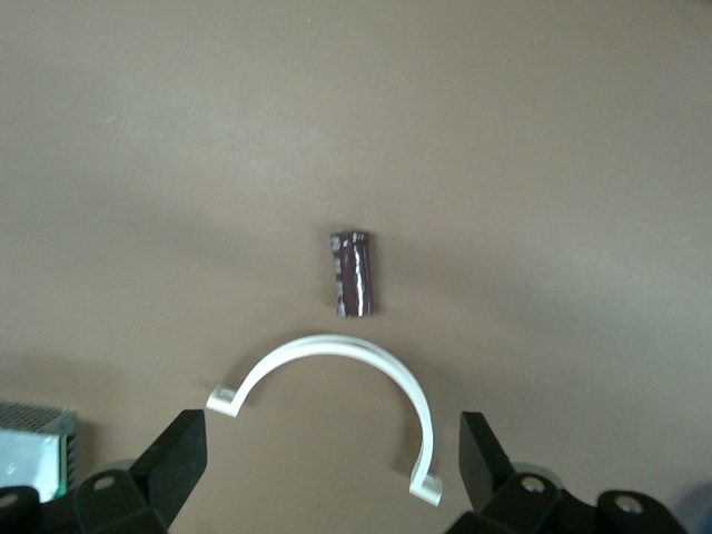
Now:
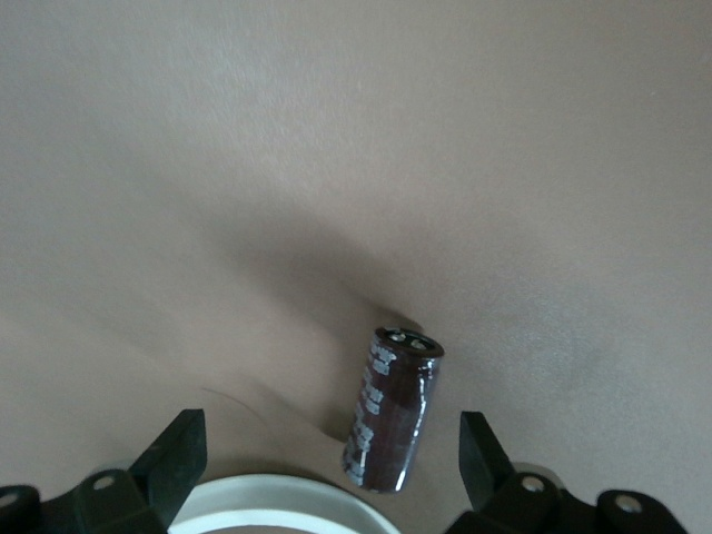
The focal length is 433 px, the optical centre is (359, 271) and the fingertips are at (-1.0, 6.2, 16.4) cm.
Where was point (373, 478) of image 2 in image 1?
[349, 309]
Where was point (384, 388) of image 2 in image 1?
[339, 257]
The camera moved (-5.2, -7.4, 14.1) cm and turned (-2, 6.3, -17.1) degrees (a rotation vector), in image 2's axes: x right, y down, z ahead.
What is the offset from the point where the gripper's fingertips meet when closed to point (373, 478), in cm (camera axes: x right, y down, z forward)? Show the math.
In image 1: (349, 309)
Lens distortion: small
Corrected for the turn = (349, 309) rotated by (2, -6.3, 17.1) degrees = (293, 283)
Parallax in y = 283 - 478 = -195 px
Pixels from centre = 283 - 271 = 12 px
Depth = (focal length * move down - pixels from centre * move ahead) / parallax = (433 * (-7.4) - 12 * 14.1) / (-195) = (-3204.2 - 169.2) / (-195) = -3373.4 / (-195) = 17.3 cm
Right of the camera = (x - centre x) * depth / focal length = (373 - 359) * 17.3 / 433 = 0.6 cm
Down from the camera = (y - centre y) * depth / focal length = (478 - 271) * 17.3 / 433 = 8.3 cm
From the fingertips = (right, down, depth) - fingertips = (0.6, 8.3, 17.3) - (-1.0, 6.2, 16.4) = (1.6, 2.1, 0.9) cm
Is that point where the fingertips would close? no
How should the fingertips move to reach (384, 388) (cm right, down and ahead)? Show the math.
In image 1: (339, 257)
Lens distortion: small
Corrected for the turn = (339, 257) rotated by (2, -6.3, 17.1) degrees = (299, 229)
Parallax in y = 229 - 388 = -159 px
Pixels from centre = 229 - 271 = -42 px
Depth = (focal length * move down - pixels from centre * move ahead) / parallax = (433 * (-7.4) - (-42) * 14.1) / (-159) = (-3204.2 - (-592.2)) / (-159) = -2612 / (-159) = 16.4 cm
Right of the camera = (x - centre x) * depth / focal length = (384 - 359) * 16.4 / 433 = 0.9 cm
Down from the camera = (y - centre y) * depth / focal length = (388 - 271) * 16.4 / 433 = 4.4 cm
From the fingertips = (right, down, depth) - fingertips = (0.9, 4.4, 16.4) - (-1.0, 6.2, 16.4) = (1.9, -1.8, 0.0) cm
Is that point where the fingertips would close? maybe
